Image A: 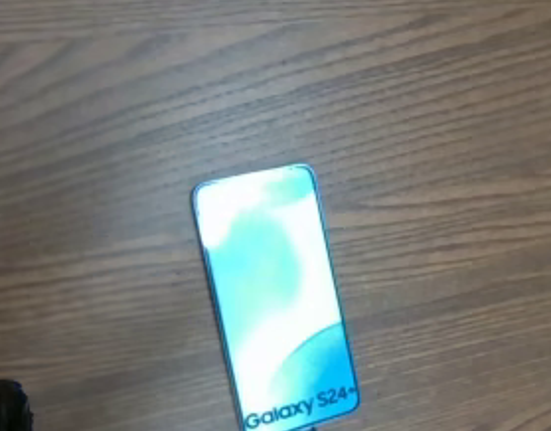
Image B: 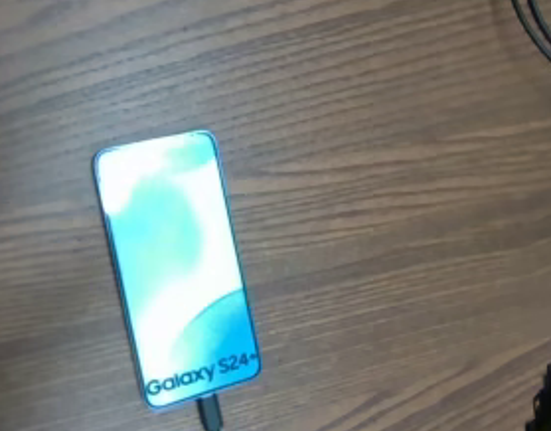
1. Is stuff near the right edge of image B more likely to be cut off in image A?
yes
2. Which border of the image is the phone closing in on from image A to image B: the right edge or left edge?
left edge
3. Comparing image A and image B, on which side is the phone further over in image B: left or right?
left
